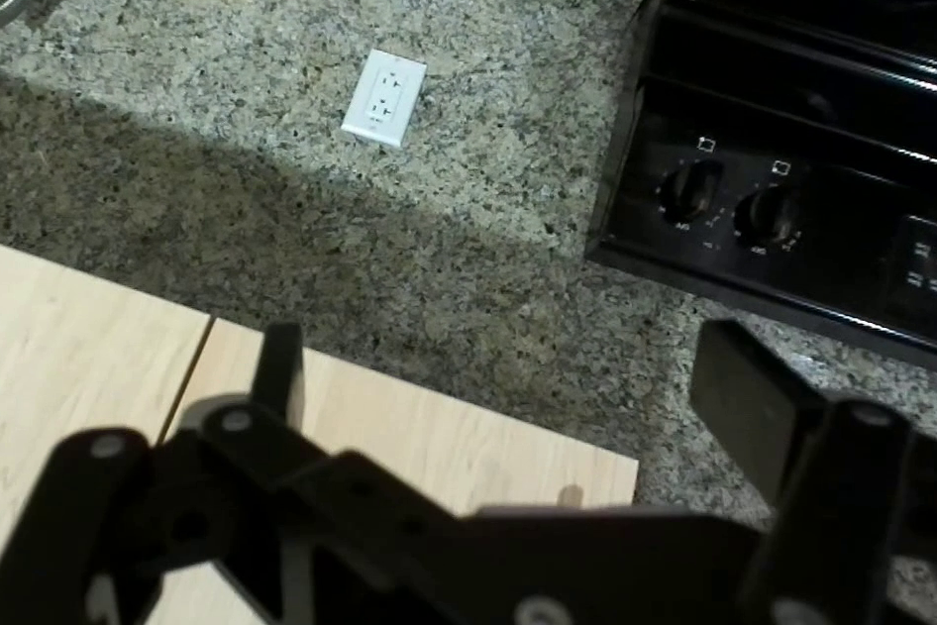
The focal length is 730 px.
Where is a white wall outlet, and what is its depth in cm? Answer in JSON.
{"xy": [378, 114], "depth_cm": 81.3}
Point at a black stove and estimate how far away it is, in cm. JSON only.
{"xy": [796, 200], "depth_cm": 67.0}
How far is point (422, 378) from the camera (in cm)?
72.1
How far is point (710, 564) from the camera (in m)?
0.09
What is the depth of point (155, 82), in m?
0.81
